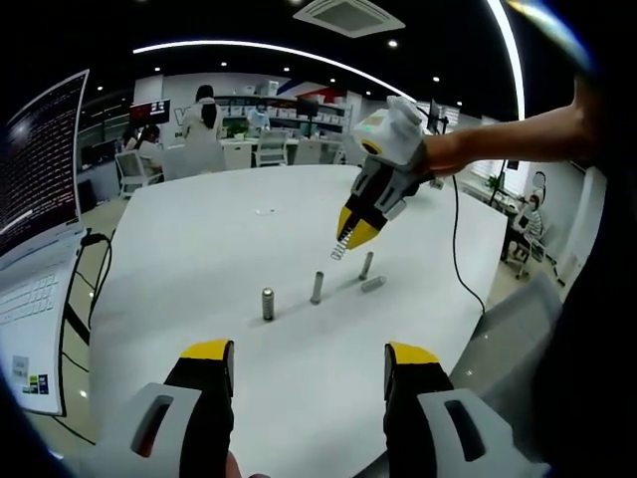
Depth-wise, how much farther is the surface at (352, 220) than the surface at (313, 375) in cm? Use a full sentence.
The range offset of the surface at (352, 220) beyond the surface at (313, 375) is 6.2cm.
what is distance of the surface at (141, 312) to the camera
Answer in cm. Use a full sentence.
By my estimate, the surface at (141, 312) is 24.6cm from the camera.
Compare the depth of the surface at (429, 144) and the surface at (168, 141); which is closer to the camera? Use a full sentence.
Depth-wise, of the surface at (429, 144) and the surface at (168, 141), the nearer is the surface at (429, 144).
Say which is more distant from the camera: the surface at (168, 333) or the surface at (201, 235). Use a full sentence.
Depth comparison of the surface at (168, 333) and the surface at (201, 235): the farther is the surface at (201, 235).
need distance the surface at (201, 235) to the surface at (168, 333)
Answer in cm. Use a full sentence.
The 3D distance between the surface at (201, 235) and the surface at (168, 333) comes to 27.9cm.
